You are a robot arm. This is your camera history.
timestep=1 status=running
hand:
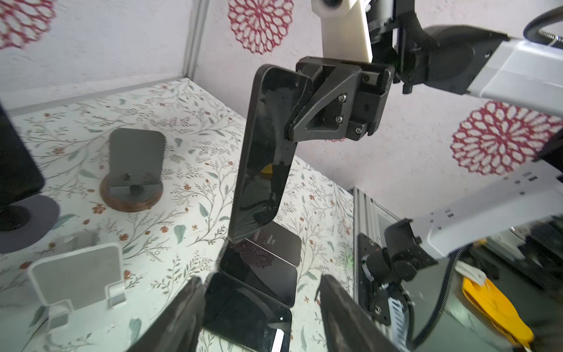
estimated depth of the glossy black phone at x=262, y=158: 0.169 metres
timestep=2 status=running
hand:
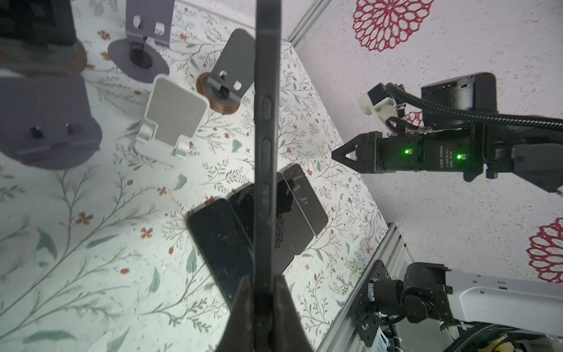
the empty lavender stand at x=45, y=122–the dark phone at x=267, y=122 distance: 0.233 metres
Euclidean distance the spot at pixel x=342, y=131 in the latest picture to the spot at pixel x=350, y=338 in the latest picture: 0.589 metres
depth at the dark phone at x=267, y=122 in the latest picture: 0.061 metres
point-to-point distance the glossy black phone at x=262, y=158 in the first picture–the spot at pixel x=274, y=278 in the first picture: 0.267 metres
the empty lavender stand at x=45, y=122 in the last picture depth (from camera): 0.178 metres
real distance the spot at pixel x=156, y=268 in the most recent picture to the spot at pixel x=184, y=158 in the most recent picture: 0.139 metres
